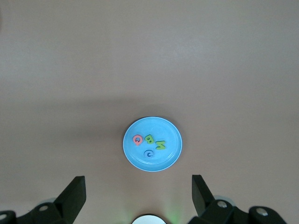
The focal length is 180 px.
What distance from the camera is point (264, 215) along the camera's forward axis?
0.091 m

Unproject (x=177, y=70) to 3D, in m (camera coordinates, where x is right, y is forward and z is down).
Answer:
(0.085, 0.572, -0.135)

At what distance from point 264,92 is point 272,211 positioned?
0.592 metres

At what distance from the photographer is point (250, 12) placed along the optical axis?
0.532 meters

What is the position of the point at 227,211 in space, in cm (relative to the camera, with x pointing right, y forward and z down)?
(4.2, 9.7, 5.3)

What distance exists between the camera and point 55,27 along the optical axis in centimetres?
54.3

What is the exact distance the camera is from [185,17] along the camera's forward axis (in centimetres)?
53.7

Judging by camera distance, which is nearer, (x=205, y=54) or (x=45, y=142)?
(x=205, y=54)

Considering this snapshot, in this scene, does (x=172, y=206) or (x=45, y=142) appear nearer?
(x=45, y=142)

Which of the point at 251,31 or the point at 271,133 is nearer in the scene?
the point at 251,31

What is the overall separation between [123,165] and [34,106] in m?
0.359

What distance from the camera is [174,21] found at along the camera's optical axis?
540 millimetres

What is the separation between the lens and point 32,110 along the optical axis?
60.2 cm

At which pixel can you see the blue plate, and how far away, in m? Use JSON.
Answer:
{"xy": [136, 158], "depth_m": 0.633}

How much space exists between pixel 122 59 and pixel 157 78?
12.6 cm

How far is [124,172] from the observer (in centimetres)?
65.4

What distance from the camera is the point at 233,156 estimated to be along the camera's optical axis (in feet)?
2.095

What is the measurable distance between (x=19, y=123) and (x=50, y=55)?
0.259 meters
